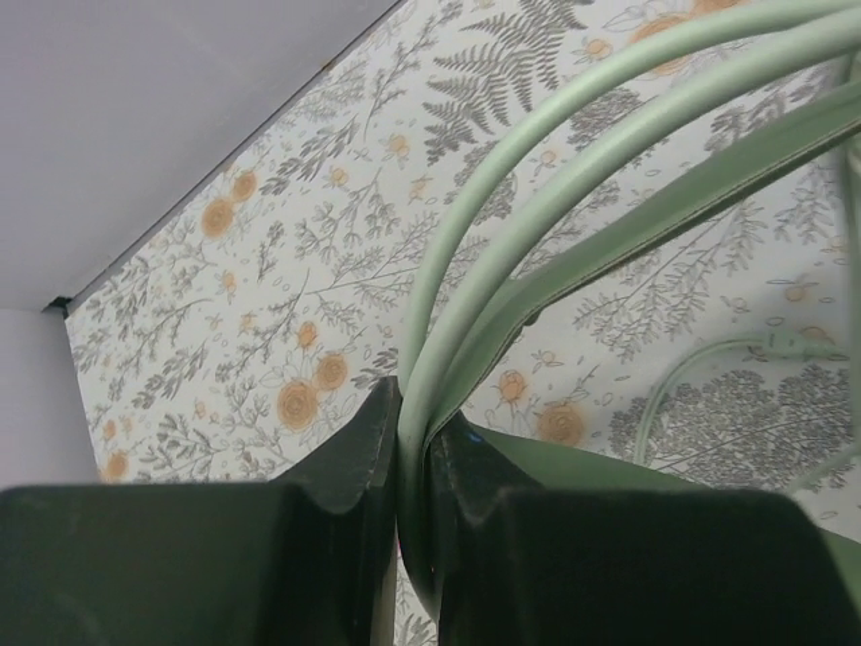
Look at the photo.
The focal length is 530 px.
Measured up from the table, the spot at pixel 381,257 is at 0.0 inches.
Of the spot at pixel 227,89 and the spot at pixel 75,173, the spot at pixel 227,89 is lower.
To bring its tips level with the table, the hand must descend 7.9 inches.
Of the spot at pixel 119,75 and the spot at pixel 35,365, the spot at pixel 119,75 is higher.
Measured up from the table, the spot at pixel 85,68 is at 5.0 inches.
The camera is 13.2 inches above the table.
